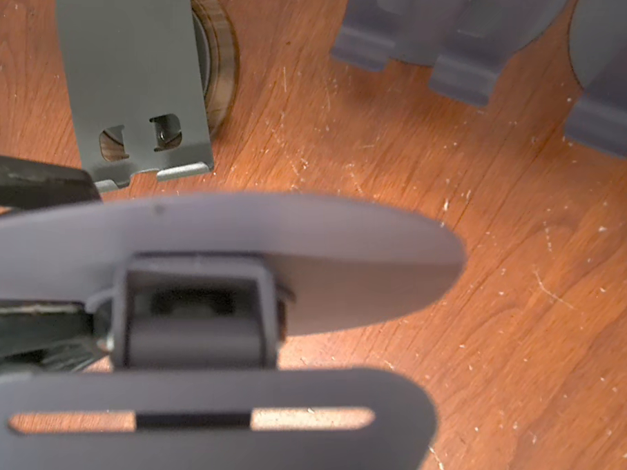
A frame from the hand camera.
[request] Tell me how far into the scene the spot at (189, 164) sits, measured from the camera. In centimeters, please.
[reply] about 21.7 cm
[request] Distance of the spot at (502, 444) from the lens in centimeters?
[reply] about 23.3 cm
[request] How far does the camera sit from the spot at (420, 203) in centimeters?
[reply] about 22.7 cm
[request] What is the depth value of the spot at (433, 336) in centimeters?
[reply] about 23.2 cm
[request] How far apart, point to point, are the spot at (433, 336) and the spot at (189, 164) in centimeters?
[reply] about 13.5 cm
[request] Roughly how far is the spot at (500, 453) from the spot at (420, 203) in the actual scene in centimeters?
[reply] about 11.3 cm
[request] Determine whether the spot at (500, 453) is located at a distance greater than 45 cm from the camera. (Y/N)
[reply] N
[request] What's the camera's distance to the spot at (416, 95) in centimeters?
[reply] about 22.5 cm
